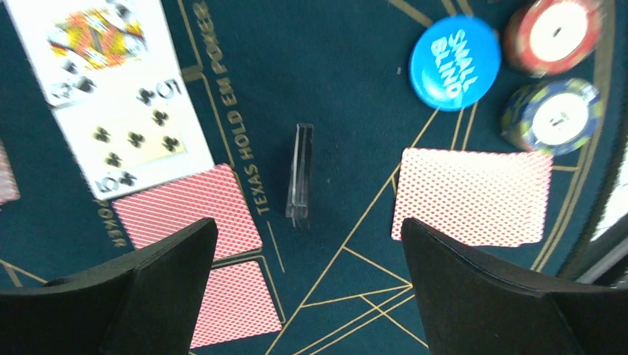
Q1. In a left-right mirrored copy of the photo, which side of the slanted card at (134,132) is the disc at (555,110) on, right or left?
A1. left

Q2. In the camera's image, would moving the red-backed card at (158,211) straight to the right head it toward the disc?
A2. yes

